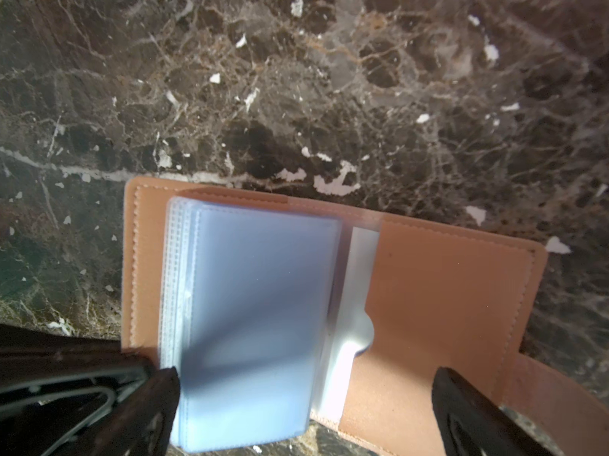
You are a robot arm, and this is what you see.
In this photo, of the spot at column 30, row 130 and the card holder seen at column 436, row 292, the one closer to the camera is the card holder seen at column 436, row 292.
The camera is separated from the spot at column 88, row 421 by 0.095 m.
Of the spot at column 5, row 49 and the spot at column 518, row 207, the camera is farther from the spot at column 5, row 49.
